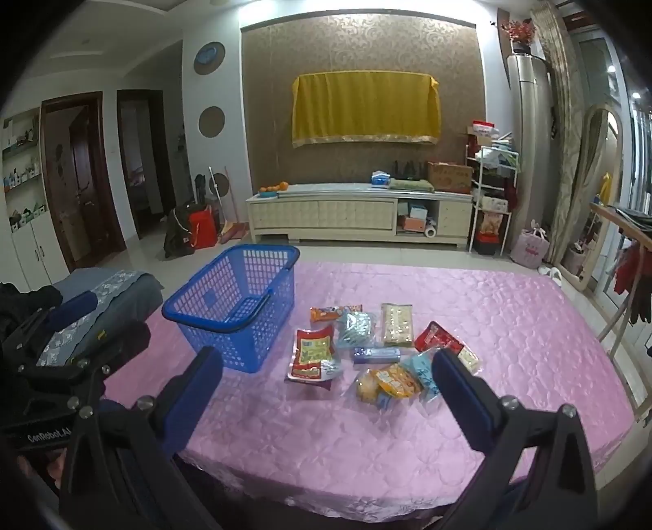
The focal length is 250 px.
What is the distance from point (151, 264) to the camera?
1.802 meters

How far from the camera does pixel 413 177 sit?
1776 mm

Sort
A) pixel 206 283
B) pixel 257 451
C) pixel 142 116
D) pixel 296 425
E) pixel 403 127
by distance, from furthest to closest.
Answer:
pixel 142 116
pixel 403 127
pixel 206 283
pixel 296 425
pixel 257 451

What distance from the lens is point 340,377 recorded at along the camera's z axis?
38.9cm

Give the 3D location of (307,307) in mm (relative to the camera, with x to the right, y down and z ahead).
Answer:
(-44, 71, 564)

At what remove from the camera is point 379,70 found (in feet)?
4.602

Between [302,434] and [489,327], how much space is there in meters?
0.431

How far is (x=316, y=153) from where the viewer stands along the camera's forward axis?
6.209 feet

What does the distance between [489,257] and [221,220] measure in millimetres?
2329

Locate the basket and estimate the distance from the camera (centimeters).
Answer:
(232, 302), 53.8 centimeters

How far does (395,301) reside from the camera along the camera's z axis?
22.10 inches

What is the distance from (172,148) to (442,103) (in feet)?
10.845

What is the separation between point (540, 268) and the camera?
138.9 centimetres

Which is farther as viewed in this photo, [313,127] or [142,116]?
[142,116]

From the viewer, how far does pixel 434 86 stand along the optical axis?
1348 millimetres

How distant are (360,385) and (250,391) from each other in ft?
0.598

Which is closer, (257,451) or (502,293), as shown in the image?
(257,451)

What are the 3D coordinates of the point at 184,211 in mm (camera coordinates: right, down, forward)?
(-1207, -541, 1821)
